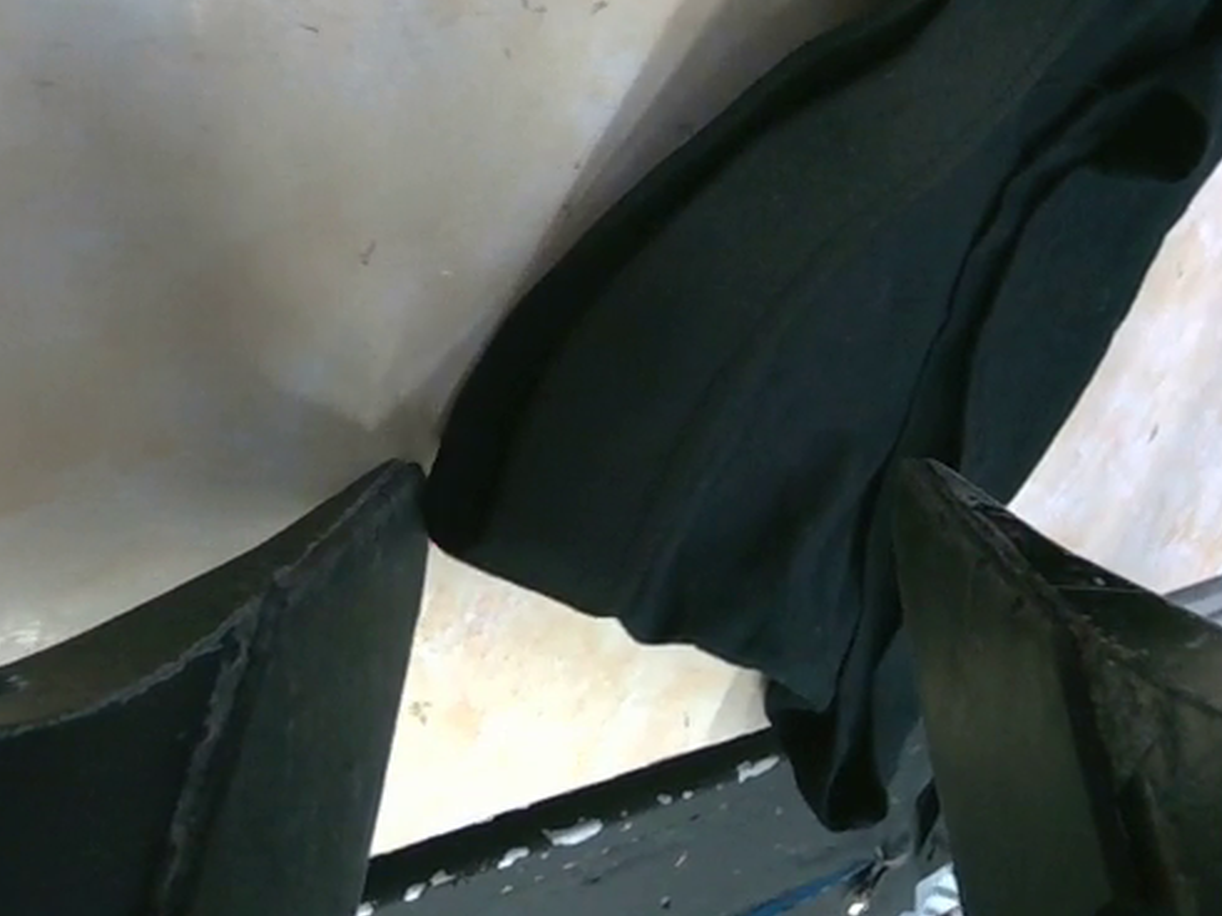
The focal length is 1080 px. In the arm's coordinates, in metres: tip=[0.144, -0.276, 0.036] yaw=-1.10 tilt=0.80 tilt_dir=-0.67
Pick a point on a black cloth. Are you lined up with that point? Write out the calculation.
Black cloth: pixel (735, 287)
Spot straight below the gripper: (618, 462)
Gap right in the picture ~ 0.023 m
Gap up in the picture ~ 0.020 m
Picture right, in the arm's axes = (cos(yaw), sin(yaw)) = (cos(-1.10), sin(-1.10)) = (0.454, -0.891)
Picture up, in the arm's axes = (-sin(yaw), cos(yaw)) = (0.891, 0.454)
Move = gap right * picture right + gap up * picture up = 0.023 * (0.454, -0.891) + 0.020 * (0.891, 0.454) = (0.028, -0.011) m
New position = tip + move = (0.144, -0.276) + (0.028, -0.011) = (0.172, -0.287) m
Length of the move = sqrt(0.028**2 + (-0.011)**2) = 0.030 m
Lined up (within 0.02 m)? 0.030 >= 0.02, so no
